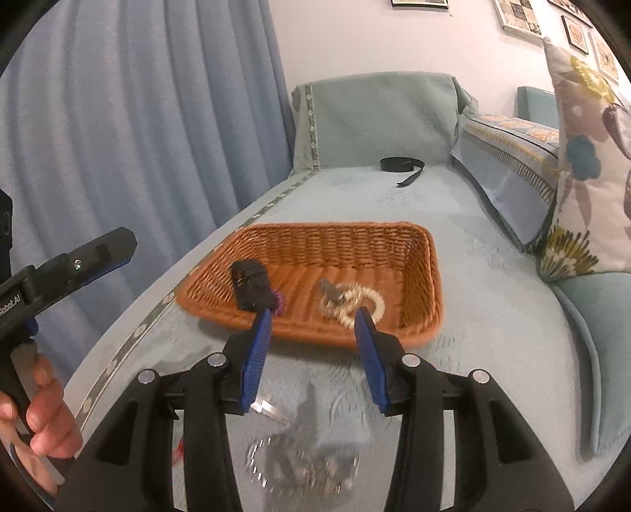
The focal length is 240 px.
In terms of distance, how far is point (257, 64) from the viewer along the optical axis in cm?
83.3

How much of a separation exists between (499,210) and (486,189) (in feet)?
0.43

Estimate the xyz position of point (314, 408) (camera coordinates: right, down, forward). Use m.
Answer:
(0.000, 0.136, 0.187)

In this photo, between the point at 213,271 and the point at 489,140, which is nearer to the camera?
the point at 213,271

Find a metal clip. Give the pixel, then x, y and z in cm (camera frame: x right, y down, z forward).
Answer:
[331, 293], at (1.9, 4.1, 26.5)

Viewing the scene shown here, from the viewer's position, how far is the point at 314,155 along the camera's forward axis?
42.03 inches

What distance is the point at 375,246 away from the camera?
32.3 centimetres

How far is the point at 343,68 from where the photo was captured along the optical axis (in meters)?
0.95

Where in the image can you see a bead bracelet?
(355,301)

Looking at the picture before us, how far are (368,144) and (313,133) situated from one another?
0.866 ft

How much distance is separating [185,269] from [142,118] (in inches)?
17.62

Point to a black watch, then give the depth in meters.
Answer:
(252,283), 0.242 meters

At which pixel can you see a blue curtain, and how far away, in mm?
(138, 137), 460 mm

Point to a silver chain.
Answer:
(300,468)

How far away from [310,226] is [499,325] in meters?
0.29

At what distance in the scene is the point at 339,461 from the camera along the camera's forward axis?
0.14m

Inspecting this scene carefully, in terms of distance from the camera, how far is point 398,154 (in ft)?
3.08

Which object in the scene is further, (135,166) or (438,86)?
(438,86)

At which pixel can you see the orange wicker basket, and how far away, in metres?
(335, 230), 0.339 metres

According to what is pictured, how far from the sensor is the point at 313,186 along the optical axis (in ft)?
2.61

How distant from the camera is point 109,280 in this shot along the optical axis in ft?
1.34

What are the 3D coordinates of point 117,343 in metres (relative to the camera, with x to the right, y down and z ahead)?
(-0.337, 0.149, 0.292)

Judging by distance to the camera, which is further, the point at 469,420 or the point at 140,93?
the point at 140,93
